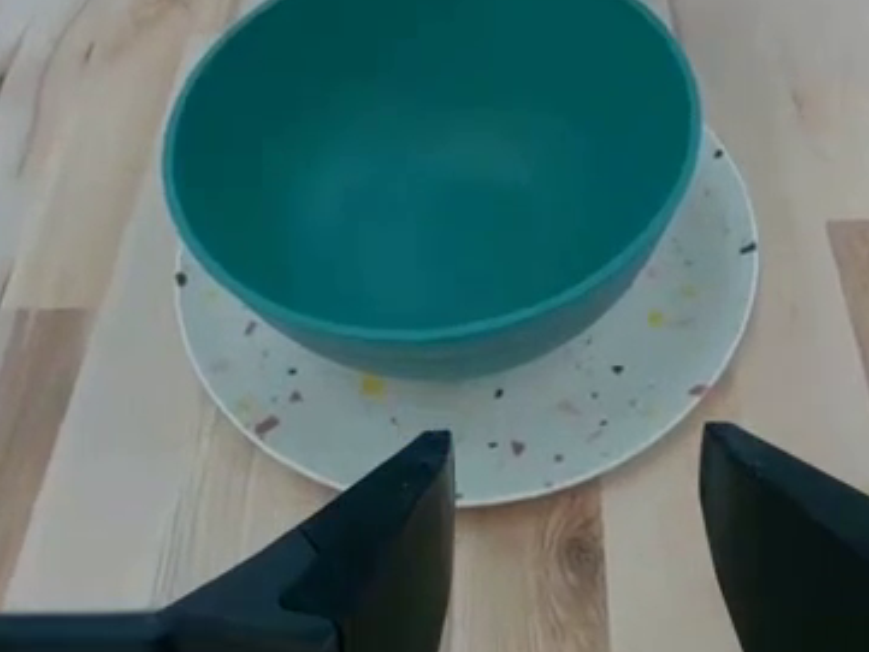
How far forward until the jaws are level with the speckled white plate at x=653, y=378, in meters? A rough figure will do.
Approximately 0.13 meters.
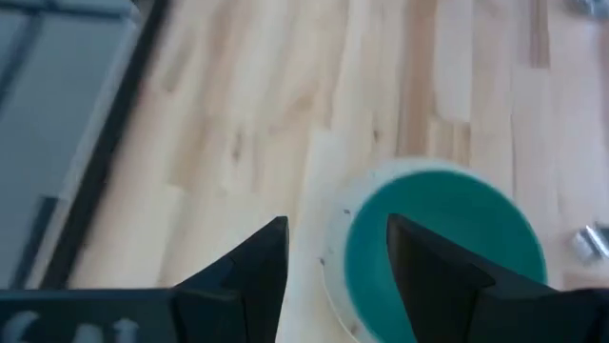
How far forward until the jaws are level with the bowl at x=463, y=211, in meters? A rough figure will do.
Approximately 0.15 meters.
